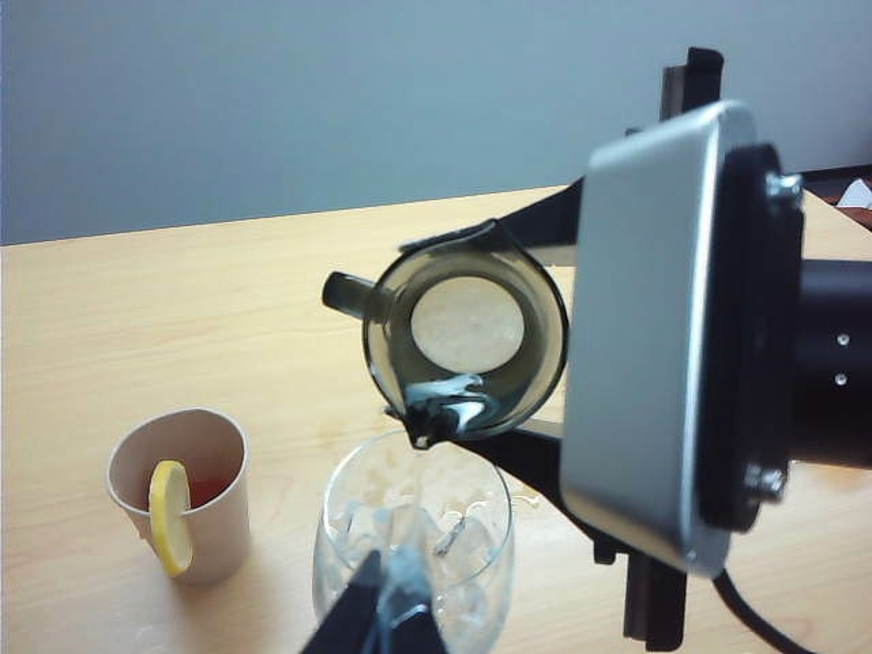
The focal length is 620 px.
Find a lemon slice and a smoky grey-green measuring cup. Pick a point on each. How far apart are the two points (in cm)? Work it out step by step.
Lemon slice: pixel (169, 521), depth ≈ 30.2 cm
Smoky grey-green measuring cup: pixel (470, 342), depth ≈ 19.6 cm
Difference in the image plane ≈ 16.8 cm
Depth difference = 30.2 - 19.6 = 10.6 cm
Distance = sqrt(difference in the image plane^2 + depth difference^2) = sqrt(16.8^2 + 10.6^2) = 19.9 cm
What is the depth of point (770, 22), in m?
2.113
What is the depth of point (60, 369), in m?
0.516
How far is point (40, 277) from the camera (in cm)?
60.8
